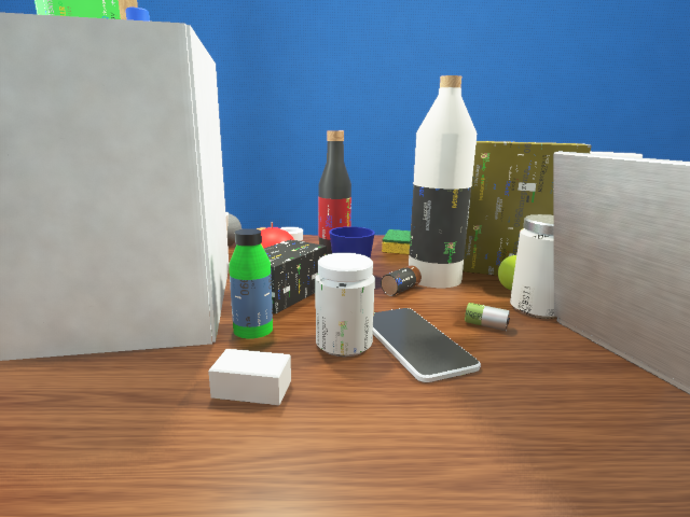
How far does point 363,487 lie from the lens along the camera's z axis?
30.1 cm

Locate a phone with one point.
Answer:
(422, 346)

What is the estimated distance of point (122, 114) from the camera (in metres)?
0.406

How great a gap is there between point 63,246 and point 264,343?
0.229 m

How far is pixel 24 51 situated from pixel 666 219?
588 mm

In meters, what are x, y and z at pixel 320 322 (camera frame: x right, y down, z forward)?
(-0.026, 0.069, 0.465)

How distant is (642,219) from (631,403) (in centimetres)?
17.3

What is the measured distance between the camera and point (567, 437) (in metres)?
0.353

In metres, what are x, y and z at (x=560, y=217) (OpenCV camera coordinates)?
(0.253, -0.049, 0.505)

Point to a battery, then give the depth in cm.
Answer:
(487, 316), 53.2 cm

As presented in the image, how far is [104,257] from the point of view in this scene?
44.1 cm

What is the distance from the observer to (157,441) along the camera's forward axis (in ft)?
1.121

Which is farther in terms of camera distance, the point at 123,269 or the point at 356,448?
the point at 123,269

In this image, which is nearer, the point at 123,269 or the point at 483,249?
the point at 123,269

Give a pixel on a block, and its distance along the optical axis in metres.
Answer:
[250,376], 0.381 metres

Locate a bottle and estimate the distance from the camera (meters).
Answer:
[250, 285], 0.486 meters

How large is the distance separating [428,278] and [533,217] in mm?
178

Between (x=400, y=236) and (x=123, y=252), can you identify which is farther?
(x=400, y=236)

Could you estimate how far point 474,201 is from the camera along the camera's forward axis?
2.332 ft

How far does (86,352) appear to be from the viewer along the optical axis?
1.531 feet

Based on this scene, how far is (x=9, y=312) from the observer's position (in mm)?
439
